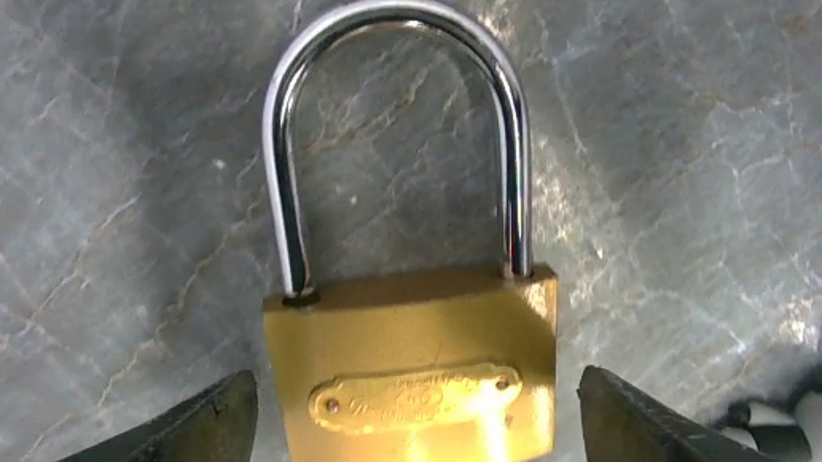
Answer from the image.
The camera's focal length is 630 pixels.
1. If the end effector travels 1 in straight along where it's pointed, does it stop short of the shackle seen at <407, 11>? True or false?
True.
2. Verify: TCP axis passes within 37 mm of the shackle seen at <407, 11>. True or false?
False.
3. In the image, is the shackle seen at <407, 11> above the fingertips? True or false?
True.
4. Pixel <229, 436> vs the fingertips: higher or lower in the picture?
Lower.
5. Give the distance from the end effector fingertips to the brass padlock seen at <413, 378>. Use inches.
Approx. 0.3 in.
